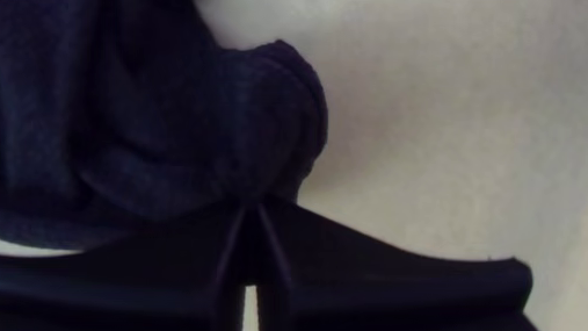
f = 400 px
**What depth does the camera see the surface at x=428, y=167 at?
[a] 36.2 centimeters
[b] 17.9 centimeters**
b

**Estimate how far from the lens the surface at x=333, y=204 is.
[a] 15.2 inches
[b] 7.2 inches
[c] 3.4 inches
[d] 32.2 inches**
b

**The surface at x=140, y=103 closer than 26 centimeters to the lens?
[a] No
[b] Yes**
b

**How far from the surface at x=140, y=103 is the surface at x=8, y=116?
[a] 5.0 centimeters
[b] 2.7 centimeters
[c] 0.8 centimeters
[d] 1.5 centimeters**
a

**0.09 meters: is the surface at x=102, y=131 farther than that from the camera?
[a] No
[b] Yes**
b

